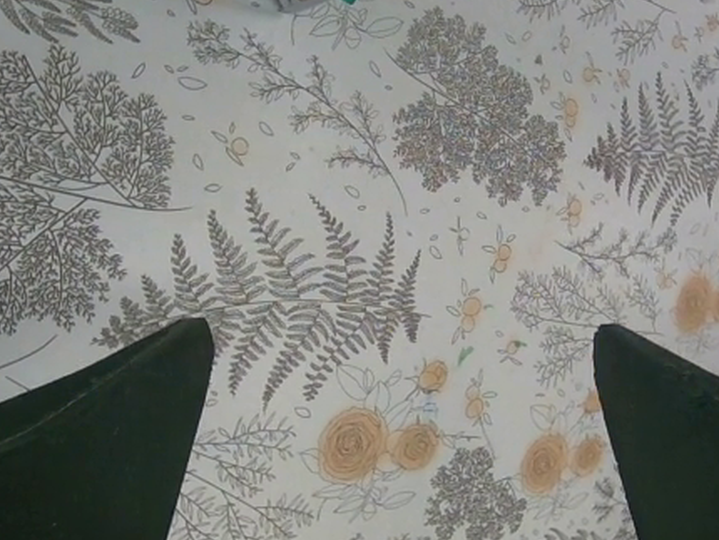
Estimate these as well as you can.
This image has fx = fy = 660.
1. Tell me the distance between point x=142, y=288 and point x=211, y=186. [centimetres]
5.1 centimetres.
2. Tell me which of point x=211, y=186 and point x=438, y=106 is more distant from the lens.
Point x=438, y=106.
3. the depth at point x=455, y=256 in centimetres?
35.2 centimetres.
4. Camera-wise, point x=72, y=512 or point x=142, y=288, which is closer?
Point x=72, y=512.
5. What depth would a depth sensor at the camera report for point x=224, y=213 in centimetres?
28.7 centimetres.
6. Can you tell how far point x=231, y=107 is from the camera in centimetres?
28.1 centimetres.
